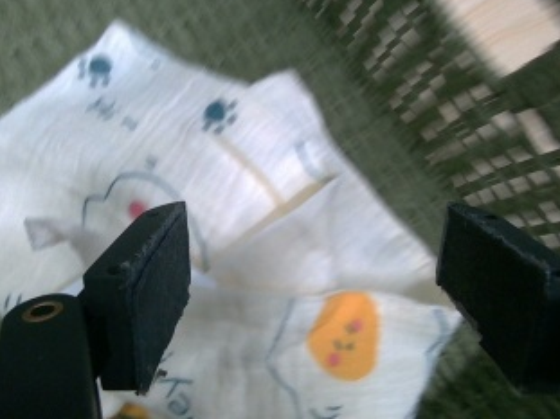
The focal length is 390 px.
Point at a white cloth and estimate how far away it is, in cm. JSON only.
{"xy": [141, 133], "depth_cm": 15.9}
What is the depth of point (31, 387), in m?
0.049
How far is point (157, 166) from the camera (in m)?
0.154
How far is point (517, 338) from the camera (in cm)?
7.2
